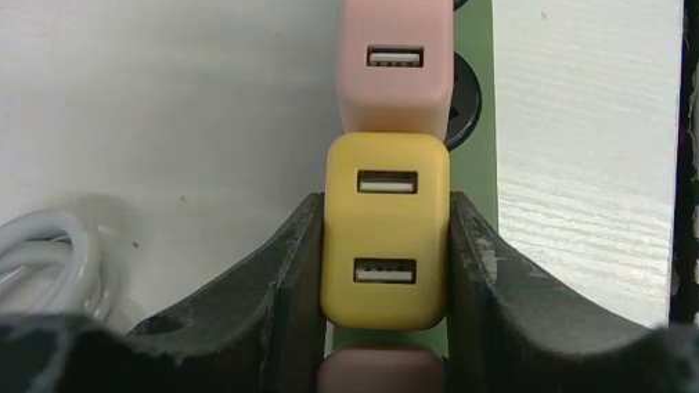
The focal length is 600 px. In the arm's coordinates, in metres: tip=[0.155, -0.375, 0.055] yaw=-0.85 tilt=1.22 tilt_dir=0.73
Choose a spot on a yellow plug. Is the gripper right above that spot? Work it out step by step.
Yellow plug: pixel (388, 180)
Spot straight below the gripper: (387, 205)
Offset right in the picture: about 0.001 m
Offset up in the picture: about -0.001 m
Picture right, in the arm's axes = (cos(yaw), sin(yaw)) = (cos(-0.85), sin(-0.85)) = (0.660, -0.751)
Picture up, in the arm's axes = (-sin(yaw), cos(yaw)) = (0.751, 0.660)
Move = offset right * picture right + offset up * picture up = 0.001 * (0.660, -0.751) + (-0.001) * (0.751, 0.660) = (0.000, -0.001) m
Goal = tip + move = (0.155, -0.375) + (0.000, -0.001) = (0.155, -0.376) m
Length of the move = sqrt(0.000^2 + (-0.001)^2) = 0.001 m
Lined up (within 0.02 m)? 0.001 < 0.02, so yes
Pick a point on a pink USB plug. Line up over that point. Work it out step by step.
Pink USB plug: pixel (396, 58)
Spot straight below the gripper: (387, 205)
Offset right in the picture: about 0.002 m
Offset up in the picture: about 0.027 m
Picture right, in the arm's axes = (cos(yaw), sin(yaw)) = (cos(-0.85), sin(-0.85)) = (0.660, -0.751)
Picture up, in the arm's axes = (-sin(yaw), cos(yaw)) = (0.751, 0.660)
Move = offset right * picture right + offset up * picture up = 0.002 * (0.660, -0.751) + 0.027 * (0.751, 0.660) = (0.022, 0.016) m
Goal = tip + move = (0.155, -0.375) + (0.022, 0.016) = (0.177, -0.359) m
Length of the move = sqrt(0.022^2 + 0.016^2) = 0.027 m
Lined up already (within 0.02 m)? 0.027 >= 0.02, so no
